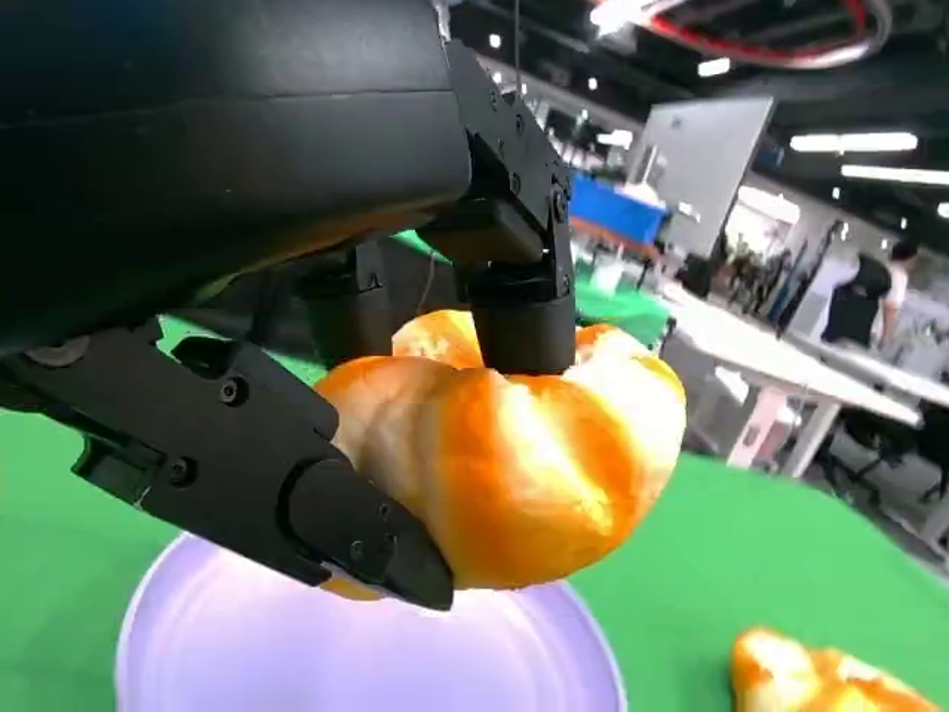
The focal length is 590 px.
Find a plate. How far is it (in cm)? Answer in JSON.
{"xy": [224, 653], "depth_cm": 22.1}
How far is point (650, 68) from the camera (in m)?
5.451
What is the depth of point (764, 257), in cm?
510.1
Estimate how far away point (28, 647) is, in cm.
20.5
